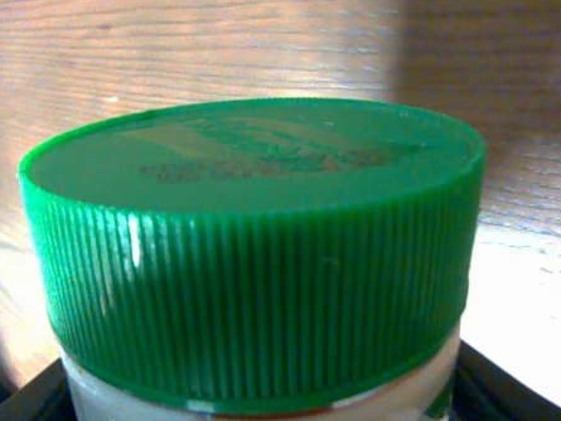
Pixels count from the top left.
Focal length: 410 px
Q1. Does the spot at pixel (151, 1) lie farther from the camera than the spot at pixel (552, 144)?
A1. Yep

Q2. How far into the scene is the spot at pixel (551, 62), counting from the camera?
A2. 0.115 meters

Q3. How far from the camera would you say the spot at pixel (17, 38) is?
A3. 0.238 meters

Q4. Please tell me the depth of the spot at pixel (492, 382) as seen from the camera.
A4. 0.067 meters

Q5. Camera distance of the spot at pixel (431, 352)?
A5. 0.069 meters

